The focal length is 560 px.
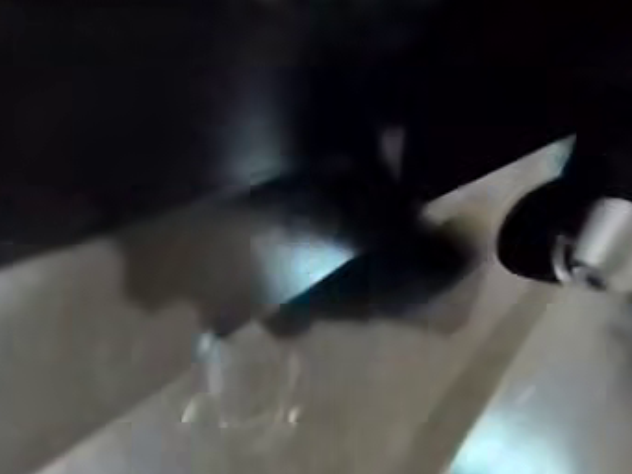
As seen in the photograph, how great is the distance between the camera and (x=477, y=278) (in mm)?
118

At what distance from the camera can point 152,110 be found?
0.207ft

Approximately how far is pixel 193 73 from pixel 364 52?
2.1 cm

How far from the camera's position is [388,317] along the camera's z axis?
0.102 meters

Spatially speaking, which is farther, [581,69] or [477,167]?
[477,167]

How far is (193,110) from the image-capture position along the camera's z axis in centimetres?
6.6

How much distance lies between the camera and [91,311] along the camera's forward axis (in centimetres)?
6.9

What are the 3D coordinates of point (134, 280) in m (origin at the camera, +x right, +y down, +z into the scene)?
(-0.024, 0.006, 0.073)

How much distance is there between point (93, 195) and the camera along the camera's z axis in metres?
0.067

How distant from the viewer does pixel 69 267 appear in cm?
6.9

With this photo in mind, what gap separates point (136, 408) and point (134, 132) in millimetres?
33

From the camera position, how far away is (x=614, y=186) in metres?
0.071

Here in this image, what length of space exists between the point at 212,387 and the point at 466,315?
0.062 m

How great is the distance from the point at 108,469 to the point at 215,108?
4.4 centimetres

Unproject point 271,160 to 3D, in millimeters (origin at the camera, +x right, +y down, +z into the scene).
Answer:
(-6, -11, 82)

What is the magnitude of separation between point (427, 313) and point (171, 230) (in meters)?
0.054

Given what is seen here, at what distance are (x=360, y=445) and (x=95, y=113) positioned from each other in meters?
0.063

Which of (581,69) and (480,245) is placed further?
(480,245)

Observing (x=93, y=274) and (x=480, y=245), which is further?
(x=480, y=245)

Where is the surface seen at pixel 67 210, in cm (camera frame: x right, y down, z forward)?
(-2.9, -0.3, 6.6)

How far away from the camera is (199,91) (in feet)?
0.213
